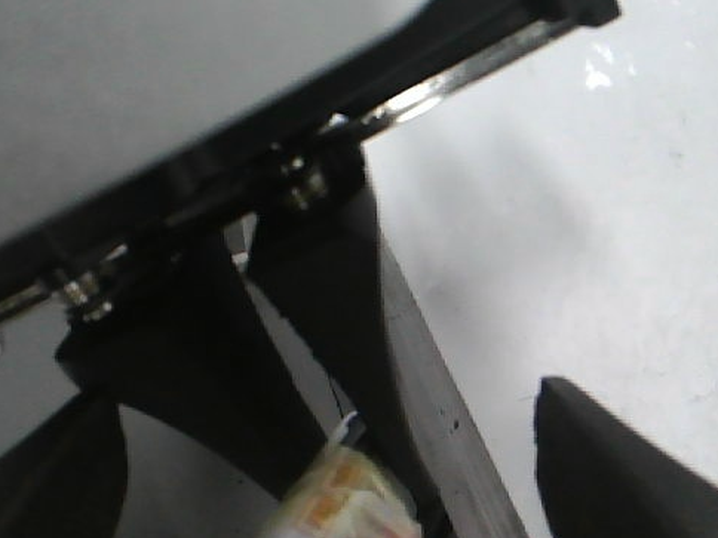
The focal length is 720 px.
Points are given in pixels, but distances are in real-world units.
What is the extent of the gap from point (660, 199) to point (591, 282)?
1.20 inches

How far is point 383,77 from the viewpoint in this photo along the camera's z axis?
104mm

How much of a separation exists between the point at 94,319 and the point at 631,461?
0.278ft

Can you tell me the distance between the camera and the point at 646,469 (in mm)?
86

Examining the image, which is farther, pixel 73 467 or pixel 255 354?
pixel 255 354

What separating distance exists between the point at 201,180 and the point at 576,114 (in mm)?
163

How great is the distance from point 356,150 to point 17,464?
70mm

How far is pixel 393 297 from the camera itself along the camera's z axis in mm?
267

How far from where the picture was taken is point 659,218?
0.683 feet

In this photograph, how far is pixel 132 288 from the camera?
0.123m

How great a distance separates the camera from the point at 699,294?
0.197m

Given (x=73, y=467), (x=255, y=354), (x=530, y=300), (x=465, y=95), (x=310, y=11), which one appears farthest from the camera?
(x=465, y=95)

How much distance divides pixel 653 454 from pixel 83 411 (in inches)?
2.90

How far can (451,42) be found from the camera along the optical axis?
10.6 cm

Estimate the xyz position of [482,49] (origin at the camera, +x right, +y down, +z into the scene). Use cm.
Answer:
(1.9, -3.4, 11.1)

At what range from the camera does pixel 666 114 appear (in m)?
0.212

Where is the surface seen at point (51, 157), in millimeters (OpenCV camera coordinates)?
(-27, -10, 62)

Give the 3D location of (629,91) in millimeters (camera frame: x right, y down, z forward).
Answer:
(82, -54, 222)

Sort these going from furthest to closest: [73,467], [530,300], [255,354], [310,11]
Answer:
1. [530,300]
2. [255,354]
3. [73,467]
4. [310,11]

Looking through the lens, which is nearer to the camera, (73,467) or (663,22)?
(73,467)

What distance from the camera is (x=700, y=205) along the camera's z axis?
201 mm

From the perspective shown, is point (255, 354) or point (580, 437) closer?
point (580, 437)
